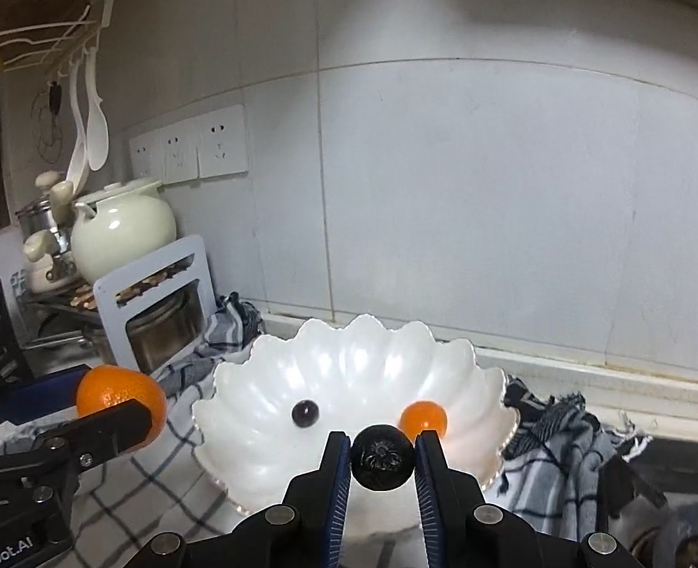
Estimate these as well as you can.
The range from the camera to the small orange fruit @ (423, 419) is 0.323 m.
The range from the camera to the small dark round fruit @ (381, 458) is 0.107 m.
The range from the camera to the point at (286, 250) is 0.492 m.
